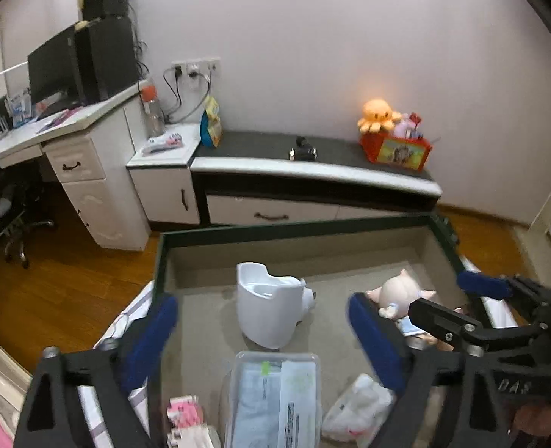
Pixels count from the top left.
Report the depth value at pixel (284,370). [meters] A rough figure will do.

about 0.13 meters

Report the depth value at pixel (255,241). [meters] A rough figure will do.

about 0.20 meters

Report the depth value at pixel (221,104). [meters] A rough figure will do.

about 1.03 meters

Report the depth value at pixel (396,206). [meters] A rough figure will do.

about 0.98 meters

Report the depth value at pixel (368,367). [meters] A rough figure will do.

about 0.16 meters

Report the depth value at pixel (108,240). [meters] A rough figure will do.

about 0.97 meters

